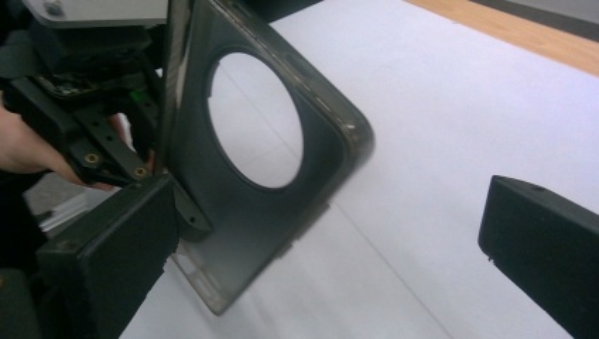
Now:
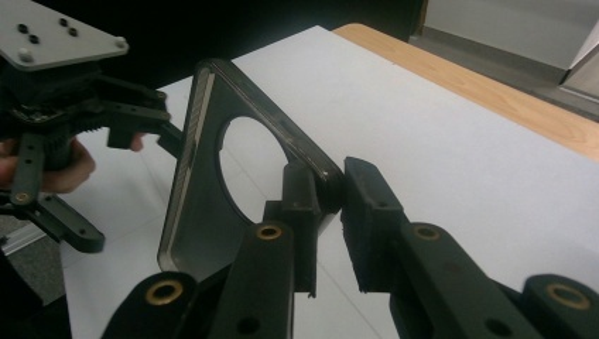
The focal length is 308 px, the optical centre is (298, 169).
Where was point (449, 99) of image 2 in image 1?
[529, 60]
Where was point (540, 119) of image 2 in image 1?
out of view
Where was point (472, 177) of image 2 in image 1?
[567, 151]
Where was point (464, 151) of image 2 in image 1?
[552, 121]
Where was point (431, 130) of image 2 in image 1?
[508, 96]
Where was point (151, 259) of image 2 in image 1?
hidden
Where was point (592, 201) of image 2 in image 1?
out of view
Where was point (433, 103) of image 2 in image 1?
[507, 66]
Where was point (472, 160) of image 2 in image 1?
[565, 131]
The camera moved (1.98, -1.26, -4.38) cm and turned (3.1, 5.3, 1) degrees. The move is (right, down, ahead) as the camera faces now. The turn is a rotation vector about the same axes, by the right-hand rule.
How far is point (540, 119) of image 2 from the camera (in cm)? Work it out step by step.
Match in image 1: out of view, so can't triangulate
Estimated depth ≈ 40.3 cm
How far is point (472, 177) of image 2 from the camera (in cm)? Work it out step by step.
Match in image 1: (567, 151)
Lens distortion: small
With the camera's turn undone = (567, 151) rotated by (-3.1, -5.3, -1) degrees = (520, 164)
Shift in x = 520 - 472 = 48 px
Pixels from centre = 520 - 298 = 222 px
Depth = (focal length · move right - pixels from centre · move ahead) / shift = (308 · 1.98 - 222 · (-4.38)) / 48 = (609.84 - (-972.36)) / 48 = 1582.2 / 48 = 33.0 cm
